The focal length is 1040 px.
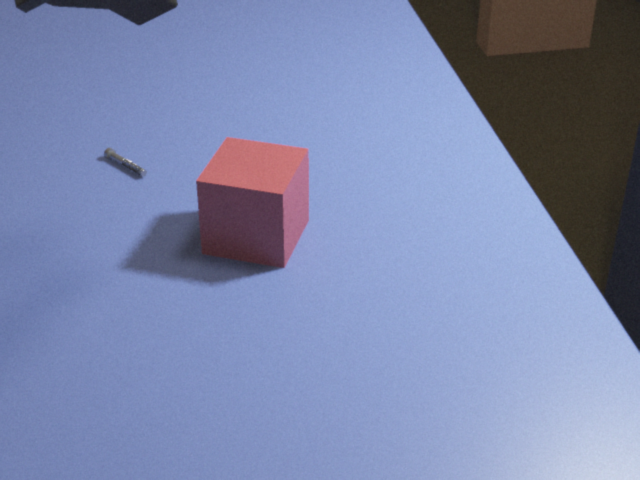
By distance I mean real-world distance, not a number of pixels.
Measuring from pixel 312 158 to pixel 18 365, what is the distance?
0.669 ft

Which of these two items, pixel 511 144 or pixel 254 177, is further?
pixel 511 144

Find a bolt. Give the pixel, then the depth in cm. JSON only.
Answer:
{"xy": [124, 161], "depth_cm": 55.2}

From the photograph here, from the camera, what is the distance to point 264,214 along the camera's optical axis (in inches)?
18.47

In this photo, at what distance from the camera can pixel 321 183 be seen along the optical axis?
1.783ft

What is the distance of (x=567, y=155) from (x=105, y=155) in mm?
1497

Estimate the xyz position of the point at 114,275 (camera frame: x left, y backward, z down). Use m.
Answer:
(0.094, -0.479, 0.016)

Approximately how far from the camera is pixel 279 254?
48.0 cm

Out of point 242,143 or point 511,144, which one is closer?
point 242,143

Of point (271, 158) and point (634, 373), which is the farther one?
point (271, 158)

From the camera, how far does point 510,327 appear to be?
44.9cm

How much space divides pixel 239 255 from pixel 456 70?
180.5 cm

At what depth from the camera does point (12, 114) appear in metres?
0.604

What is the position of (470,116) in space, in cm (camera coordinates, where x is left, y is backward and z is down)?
(-8.7, -60.2, -7.1)

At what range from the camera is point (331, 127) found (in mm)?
591

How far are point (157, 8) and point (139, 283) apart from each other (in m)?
0.129

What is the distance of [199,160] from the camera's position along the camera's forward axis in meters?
0.562

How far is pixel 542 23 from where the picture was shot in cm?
225.2
